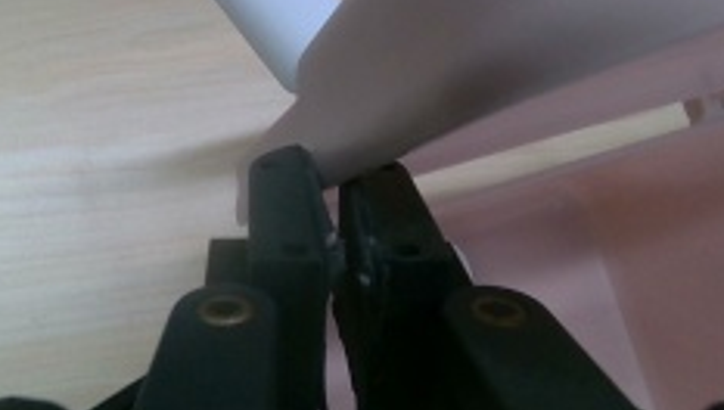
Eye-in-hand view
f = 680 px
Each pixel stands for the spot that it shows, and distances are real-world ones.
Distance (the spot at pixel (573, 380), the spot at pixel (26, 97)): 11.5 inches
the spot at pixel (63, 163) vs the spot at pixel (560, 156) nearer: the spot at pixel (63, 163)
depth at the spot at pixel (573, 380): 2.7 inches
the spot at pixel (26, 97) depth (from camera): 11.5 inches
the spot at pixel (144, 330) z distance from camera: 11.8 inches
